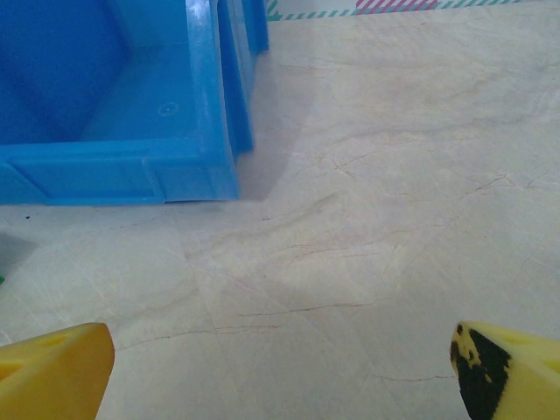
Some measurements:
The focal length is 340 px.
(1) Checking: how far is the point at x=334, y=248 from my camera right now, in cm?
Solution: 18 cm.
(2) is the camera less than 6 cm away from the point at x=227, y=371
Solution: No.
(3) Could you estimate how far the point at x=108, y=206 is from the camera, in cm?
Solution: 22 cm.
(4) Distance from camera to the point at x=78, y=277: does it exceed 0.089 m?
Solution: Yes.
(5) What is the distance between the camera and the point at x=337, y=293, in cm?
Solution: 17 cm.
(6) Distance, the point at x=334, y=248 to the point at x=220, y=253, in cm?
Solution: 6 cm.
